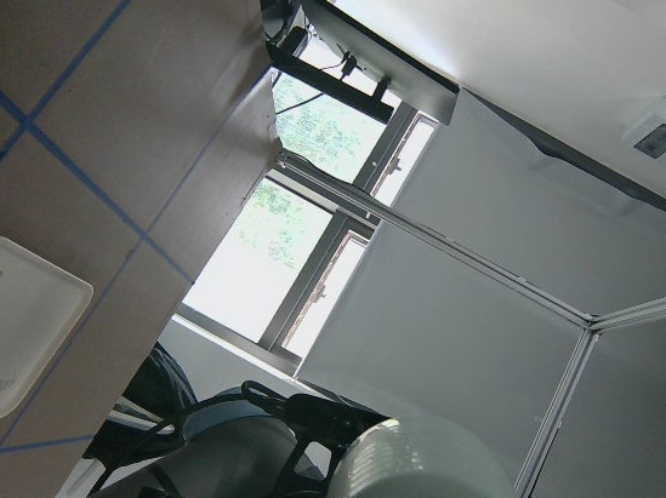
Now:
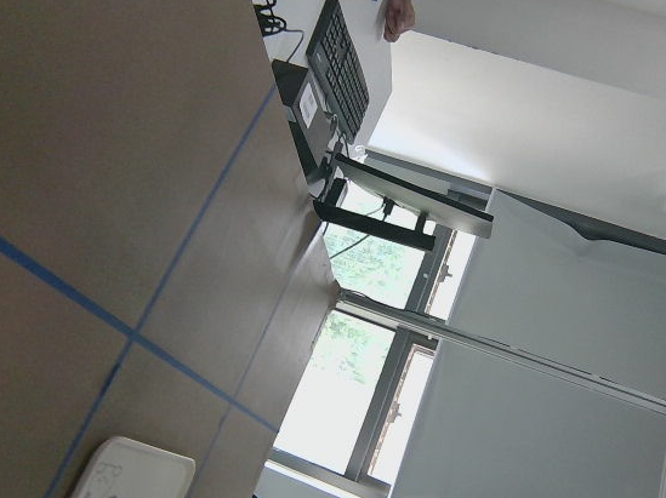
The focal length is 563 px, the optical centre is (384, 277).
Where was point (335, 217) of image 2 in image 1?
[288, 64]
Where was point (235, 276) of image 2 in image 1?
[162, 93]
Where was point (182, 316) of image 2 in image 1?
[91, 120]
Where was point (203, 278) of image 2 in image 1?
[121, 80]
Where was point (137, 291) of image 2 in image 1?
[35, 69]
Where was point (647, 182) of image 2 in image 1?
[612, 107]
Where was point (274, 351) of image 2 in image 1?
[199, 195]
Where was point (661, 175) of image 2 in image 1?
[628, 102]
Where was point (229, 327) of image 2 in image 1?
[149, 151]
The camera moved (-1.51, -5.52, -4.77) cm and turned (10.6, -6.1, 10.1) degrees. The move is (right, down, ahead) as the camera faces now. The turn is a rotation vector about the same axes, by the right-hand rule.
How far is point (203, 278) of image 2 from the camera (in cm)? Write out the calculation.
In image 1: (121, 80)
Lens distortion: small
Corrected for the turn = (121, 80) rotated by (-10.6, 6.1, -10.1) degrees = (180, 236)
Parallax in y = 236 - 278 = -42 px
Pixels from centre = 236 - 277 = -41 px
Depth = (focal length · move down - pixels from centre · move ahead) / parallax = (563 · (-5.52) - (-41) · (-4.77)) / (-42) = (-3107.76 - 195.57) / (-42) = -3303.33 / (-42) = 78.7 cm
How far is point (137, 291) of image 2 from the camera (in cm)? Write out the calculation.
In image 1: (35, 69)
Lens distortion: small
Corrected for the turn = (35, 69) rotated by (-10.6, 6.1, -10.1) degrees = (105, 241)
Parallax in y = 241 - 291 = -50 px
Pixels from centre = 241 - 277 = -36 px
Depth = (focal length · move down - pixels from centre · move ahead) / parallax = (563 · (-5.52) - (-36) · (-4.77)) / (-50) = (-3107.76 - 171.72) / (-50) = -3279.48 / (-50) = 65.6 cm
